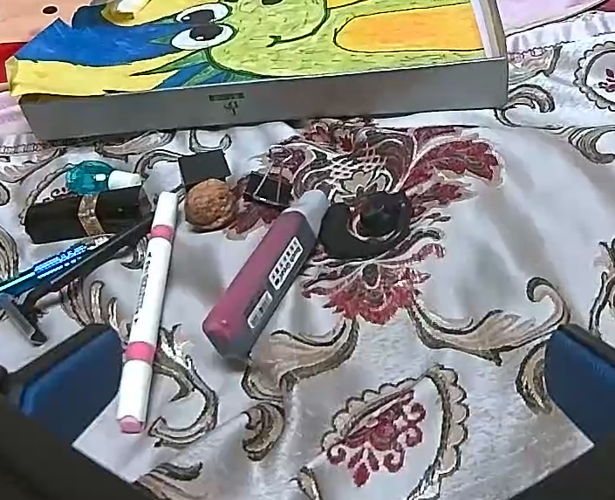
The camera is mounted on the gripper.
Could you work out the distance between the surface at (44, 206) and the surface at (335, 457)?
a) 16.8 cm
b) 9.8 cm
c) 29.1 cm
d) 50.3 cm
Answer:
c
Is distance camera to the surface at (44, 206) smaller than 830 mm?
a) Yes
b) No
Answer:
a
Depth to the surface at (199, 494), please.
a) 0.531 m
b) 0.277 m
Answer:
b
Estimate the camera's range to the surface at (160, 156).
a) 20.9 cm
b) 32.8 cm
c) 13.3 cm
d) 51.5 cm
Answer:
d
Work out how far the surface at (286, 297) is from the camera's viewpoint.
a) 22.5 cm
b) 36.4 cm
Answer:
b
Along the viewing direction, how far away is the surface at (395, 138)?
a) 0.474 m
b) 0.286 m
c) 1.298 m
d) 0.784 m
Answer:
a
